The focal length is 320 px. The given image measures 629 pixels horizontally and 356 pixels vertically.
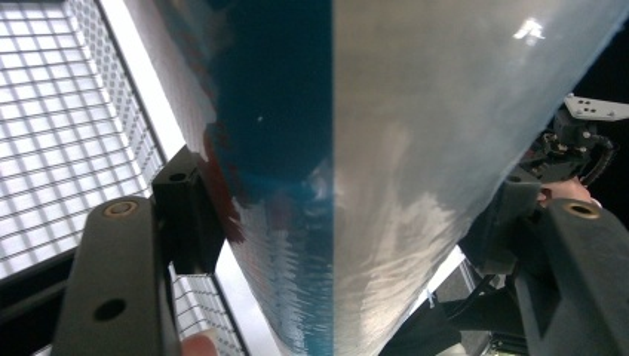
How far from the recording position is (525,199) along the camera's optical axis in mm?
80

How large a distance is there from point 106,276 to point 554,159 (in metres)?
0.45

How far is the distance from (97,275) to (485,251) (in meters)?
0.09

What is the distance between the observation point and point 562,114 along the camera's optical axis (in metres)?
0.38

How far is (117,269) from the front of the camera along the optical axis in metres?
0.06

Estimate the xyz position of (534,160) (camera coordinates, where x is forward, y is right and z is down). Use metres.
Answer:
(0.379, 0.261, -0.021)

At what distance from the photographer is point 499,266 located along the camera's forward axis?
0.09 meters

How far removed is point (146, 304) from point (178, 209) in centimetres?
3.0

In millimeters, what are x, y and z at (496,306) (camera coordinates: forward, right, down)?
(560, 318, 224)

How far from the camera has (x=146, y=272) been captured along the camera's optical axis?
60 mm

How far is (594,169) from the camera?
37.3cm

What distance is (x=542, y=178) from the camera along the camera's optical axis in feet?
1.23

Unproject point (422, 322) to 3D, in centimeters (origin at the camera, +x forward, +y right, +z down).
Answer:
(54.4, 18.2, 24.5)

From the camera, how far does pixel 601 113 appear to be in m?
0.36

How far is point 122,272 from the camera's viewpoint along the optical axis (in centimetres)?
6.0

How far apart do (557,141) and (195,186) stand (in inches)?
17.42
